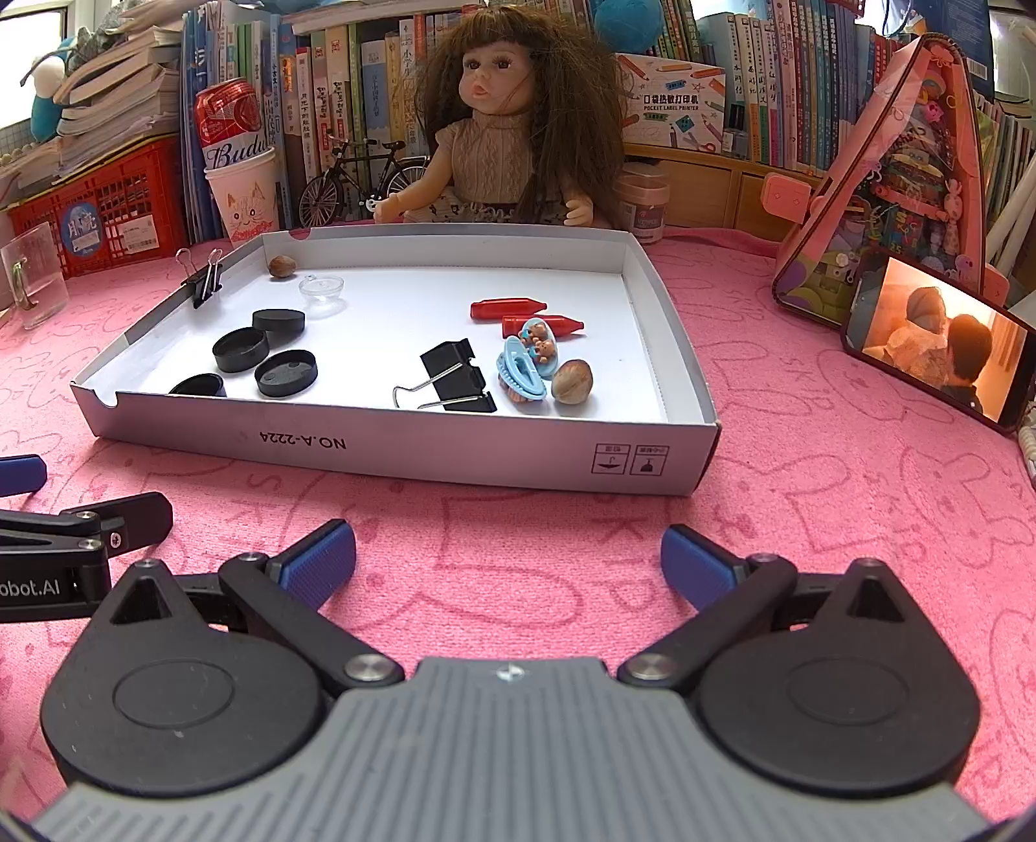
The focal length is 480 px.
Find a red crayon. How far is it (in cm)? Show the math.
Position in the image: (494, 308)
Endpoints: (470, 310), (547, 307)
Apparent size = √((547 − 470)² + (310 − 307)²) = 77 px
True size ≈ 4.7 cm
Depth = focal length × true size / apparent size = 480 × 4.7 / 77 = 29.3 cm
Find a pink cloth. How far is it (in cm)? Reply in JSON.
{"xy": [836, 463], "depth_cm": 19.3}
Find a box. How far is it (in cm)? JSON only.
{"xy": [645, 434], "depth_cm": 15.9}
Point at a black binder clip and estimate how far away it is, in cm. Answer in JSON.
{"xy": [458, 381], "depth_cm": 19.8}
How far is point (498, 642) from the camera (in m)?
0.133
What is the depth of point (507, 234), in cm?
34.3
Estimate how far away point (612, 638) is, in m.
0.133
